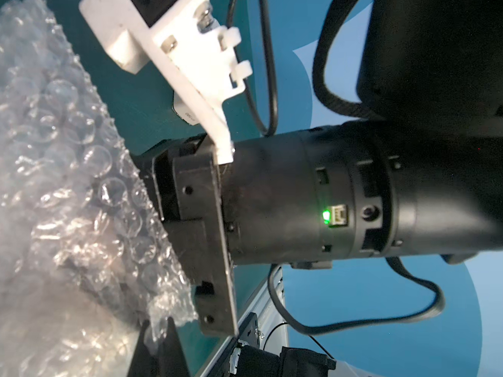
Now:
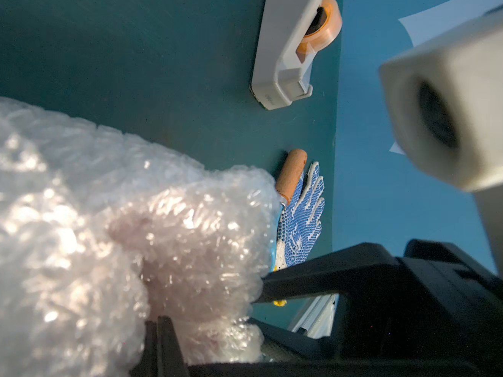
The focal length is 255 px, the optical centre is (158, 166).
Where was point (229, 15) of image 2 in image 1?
hidden
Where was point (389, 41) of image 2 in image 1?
[291, 63]
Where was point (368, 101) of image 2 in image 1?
[283, 111]
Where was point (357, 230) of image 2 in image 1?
hidden
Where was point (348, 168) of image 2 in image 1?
hidden
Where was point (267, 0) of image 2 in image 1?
hidden
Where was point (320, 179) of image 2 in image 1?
hidden
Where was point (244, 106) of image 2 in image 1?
[173, 118]
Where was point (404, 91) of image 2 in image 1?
moved
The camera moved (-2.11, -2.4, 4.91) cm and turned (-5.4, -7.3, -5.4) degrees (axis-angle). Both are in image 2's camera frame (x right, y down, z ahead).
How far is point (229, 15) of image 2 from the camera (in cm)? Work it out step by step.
In image 1: hidden, so can't triangulate
Estimated depth ≈ 22.0 cm
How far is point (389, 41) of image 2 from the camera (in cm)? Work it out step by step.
In image 1: (291, 63)
Lens distortion: small, but non-square pixels can throw off triangulation
Estimated depth ≈ 41.6 cm
